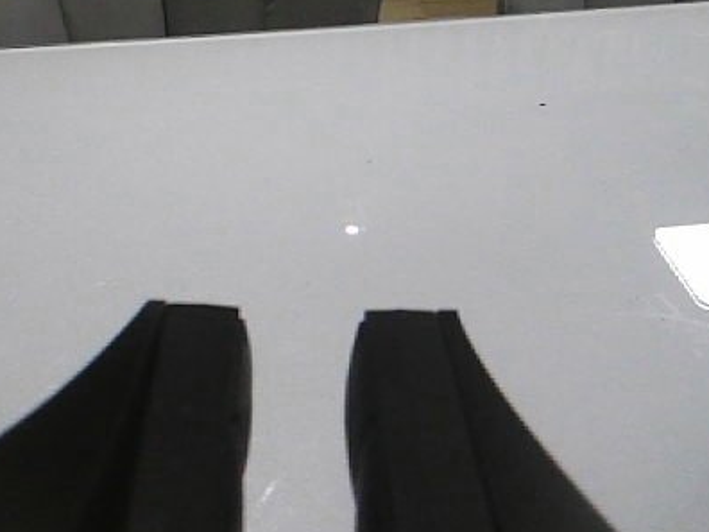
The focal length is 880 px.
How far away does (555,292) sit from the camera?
520mm

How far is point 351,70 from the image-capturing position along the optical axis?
75.2cm

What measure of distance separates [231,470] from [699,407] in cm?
41.3

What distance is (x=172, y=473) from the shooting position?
84 mm

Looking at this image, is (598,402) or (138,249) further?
(138,249)

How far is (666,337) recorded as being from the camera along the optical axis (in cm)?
49.3

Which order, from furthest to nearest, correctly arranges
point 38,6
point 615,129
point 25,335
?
point 38,6 → point 615,129 → point 25,335

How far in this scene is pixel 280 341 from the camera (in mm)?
488

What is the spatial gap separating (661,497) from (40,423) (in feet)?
1.234

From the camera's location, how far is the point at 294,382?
46.4cm

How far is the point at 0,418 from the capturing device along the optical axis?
17.49 inches

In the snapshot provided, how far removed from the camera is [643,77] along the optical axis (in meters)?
0.737

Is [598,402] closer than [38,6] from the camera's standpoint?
Yes

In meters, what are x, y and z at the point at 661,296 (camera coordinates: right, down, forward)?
(0.175, 0.016, 0.519)

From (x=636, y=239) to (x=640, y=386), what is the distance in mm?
128

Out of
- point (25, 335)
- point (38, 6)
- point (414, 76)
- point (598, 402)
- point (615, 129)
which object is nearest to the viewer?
point (598, 402)

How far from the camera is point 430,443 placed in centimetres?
9.0

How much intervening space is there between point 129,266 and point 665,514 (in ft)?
1.053

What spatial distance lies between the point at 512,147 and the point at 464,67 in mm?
135

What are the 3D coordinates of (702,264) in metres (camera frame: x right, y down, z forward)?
(0.207, -0.002, 0.543)

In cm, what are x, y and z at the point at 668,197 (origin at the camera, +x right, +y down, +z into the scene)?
(20.8, -4.6, 59.7)

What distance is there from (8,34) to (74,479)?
0.961 metres

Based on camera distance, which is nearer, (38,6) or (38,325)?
(38,325)
